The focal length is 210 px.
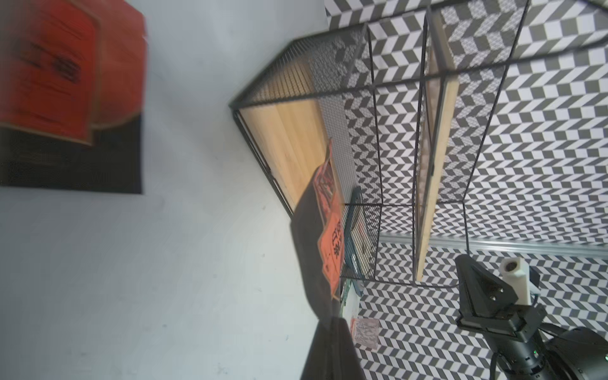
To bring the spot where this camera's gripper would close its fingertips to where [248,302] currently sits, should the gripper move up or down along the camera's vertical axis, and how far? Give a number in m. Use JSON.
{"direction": "down", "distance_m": 0.044}

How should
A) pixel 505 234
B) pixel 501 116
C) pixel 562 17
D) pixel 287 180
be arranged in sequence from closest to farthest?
pixel 287 180 < pixel 562 17 < pixel 501 116 < pixel 505 234

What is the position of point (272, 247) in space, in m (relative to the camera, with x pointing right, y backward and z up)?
(-0.049, -0.246, -0.054)

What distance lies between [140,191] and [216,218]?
5.7 cm

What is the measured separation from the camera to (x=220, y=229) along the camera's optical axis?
0.562ft

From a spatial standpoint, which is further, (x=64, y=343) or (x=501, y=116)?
(x=501, y=116)

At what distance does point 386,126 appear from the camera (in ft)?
1.764

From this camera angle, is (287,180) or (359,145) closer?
(287,180)

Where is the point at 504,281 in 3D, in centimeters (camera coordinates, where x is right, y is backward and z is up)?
(27.1, -30.4, -11.2)

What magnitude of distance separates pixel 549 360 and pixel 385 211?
1.783 ft

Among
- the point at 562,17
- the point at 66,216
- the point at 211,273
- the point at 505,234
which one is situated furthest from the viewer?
the point at 505,234

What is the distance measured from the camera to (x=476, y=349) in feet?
2.239

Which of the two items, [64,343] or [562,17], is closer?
[64,343]

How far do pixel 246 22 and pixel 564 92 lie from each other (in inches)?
22.23

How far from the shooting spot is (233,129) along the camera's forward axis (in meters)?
0.183

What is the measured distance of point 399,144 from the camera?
0.571 metres

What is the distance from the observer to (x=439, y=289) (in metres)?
0.785

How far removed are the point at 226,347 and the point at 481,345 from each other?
0.861 meters

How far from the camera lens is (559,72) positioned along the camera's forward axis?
1.220ft

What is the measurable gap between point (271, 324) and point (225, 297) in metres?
0.093

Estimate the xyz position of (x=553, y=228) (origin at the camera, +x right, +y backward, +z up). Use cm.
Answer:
(76.9, -68.1, -9.0)

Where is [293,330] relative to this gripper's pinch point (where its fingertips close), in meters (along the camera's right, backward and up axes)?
(-0.032, -0.206, -0.126)

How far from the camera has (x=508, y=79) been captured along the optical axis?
400 mm

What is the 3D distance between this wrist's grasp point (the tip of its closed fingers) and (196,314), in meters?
0.105

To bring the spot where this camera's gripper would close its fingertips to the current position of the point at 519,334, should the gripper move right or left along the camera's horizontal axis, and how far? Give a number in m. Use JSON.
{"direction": "right", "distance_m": 0.264}

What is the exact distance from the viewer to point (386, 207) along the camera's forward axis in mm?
779

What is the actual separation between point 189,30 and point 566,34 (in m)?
0.524
